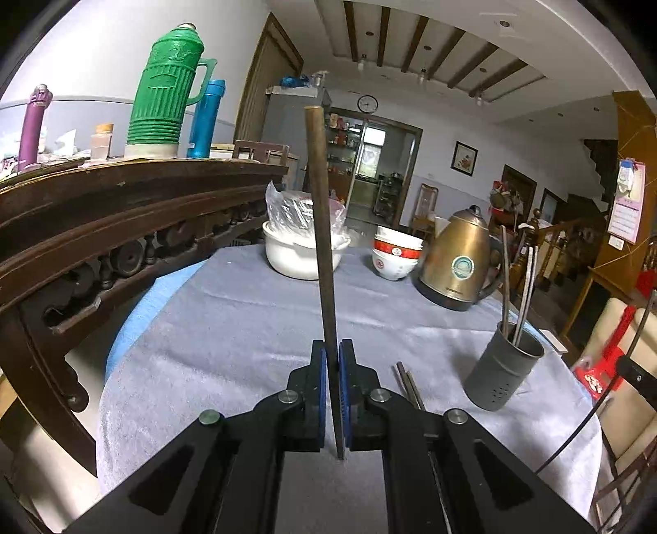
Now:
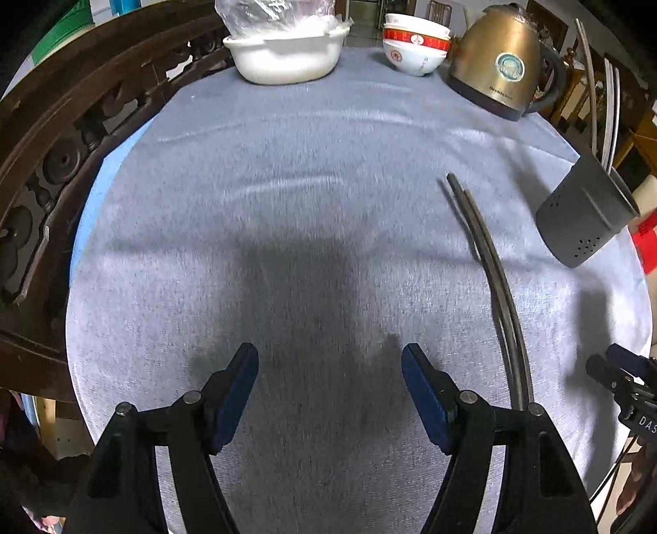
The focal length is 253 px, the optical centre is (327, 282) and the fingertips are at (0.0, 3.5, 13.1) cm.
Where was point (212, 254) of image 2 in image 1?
[249, 388]
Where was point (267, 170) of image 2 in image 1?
[284, 347]
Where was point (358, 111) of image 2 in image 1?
[347, 313]
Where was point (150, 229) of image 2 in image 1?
[198, 355]
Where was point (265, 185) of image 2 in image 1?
[283, 356]
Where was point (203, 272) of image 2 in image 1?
[242, 397]
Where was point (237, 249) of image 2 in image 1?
[264, 389]
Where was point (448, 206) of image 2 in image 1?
[395, 381]
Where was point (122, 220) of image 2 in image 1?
[173, 338]
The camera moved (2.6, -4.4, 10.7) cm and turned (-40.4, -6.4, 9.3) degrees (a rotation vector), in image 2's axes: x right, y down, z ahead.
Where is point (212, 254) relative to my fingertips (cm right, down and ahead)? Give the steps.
Match in image 1: (249, 388)
Lens distortion: large, but it mostly cancels out here
Without the rotation = (249, 388) rotated by (40.4, 6.4, -9.3) degrees = (285, 210)
Disparity in x = 285 - 212 = 73 px
Pixels from centre = 285 - 327 = -42 px
Depth = (focal length * move right - pixels from centre * move ahead) / disparity = (253 * 2.6 - (-42) * 10.7) / 73 = (657.8 - (-449.4)) / 73 = 1107.2 / 73 = 15.2 cm
Right of the camera: about -7.5 cm
Down from the camera: about -1.8 cm
From the fingertips = (right, down, depth) - fingertips = (-7.5, -1.8, 15.2) - (0.0, 3.5, 13.1) = (-7.5, -5.3, 2.1) cm
Between the fingers? no
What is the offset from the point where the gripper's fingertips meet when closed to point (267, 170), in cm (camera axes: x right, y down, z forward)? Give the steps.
Match in image 1: (284, 347)
Lens distortion: too large to triangulate
Depth: about 18.7 cm
Right of the camera: about -4.9 cm
Down from the camera: about -9.1 cm
From the fingertips = (right, down, depth) - fingertips = (-4.9, -9.1, 18.7) - (0.0, 3.5, 13.1) = (-4.9, -12.6, 5.6) cm
Between the fingers? no
